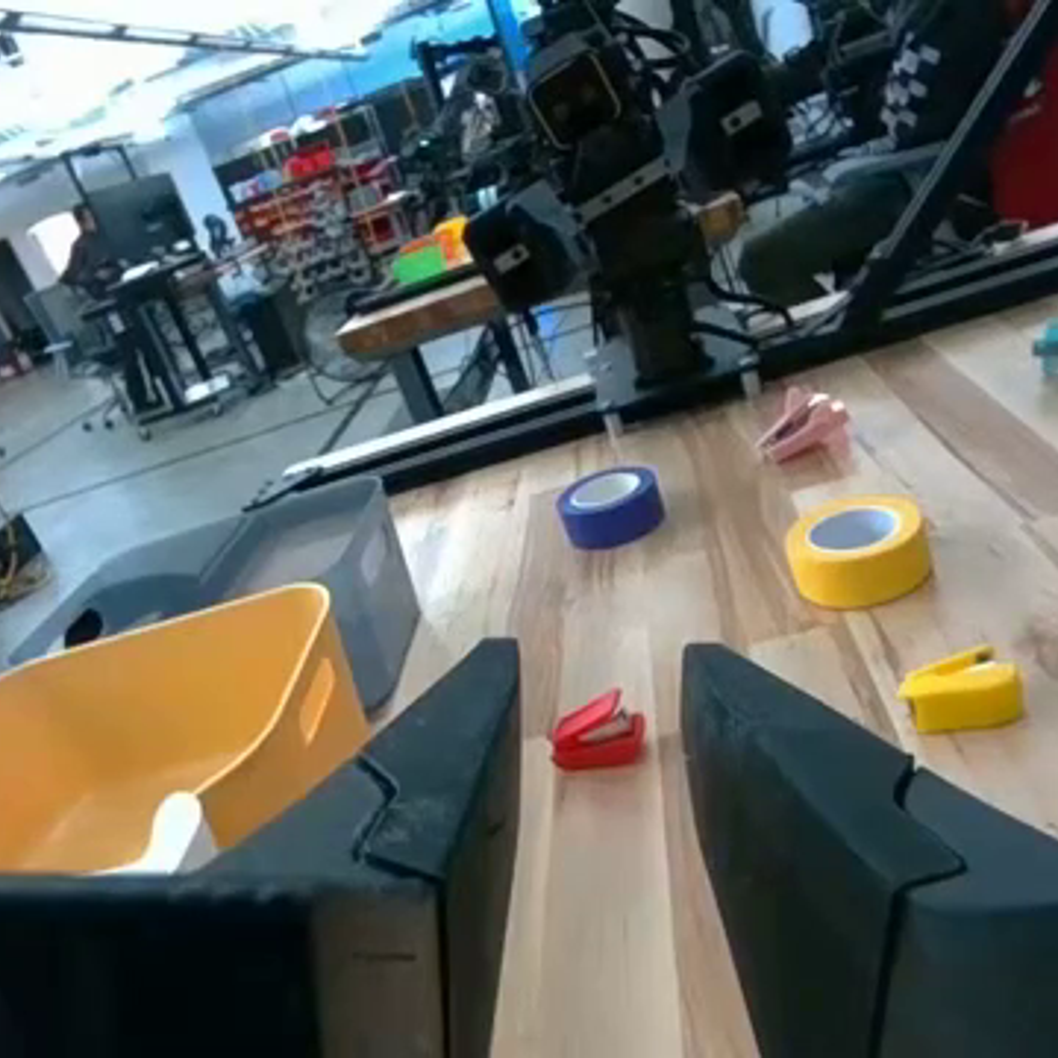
Depth to the blue tape roll located at [612, 512], please. Measure in cm.
=> roughly 56.5 centimetres
How far is the grey bin located at [174, 571] from where the picture was taken? Measure in cm.
=> roughly 65.4 centimetres
Estimate the true distance between the pink stapler remover located at [815, 421] and the grey bin located at [174, 571]. Measure in cm.
=> roughly 43.7 centimetres
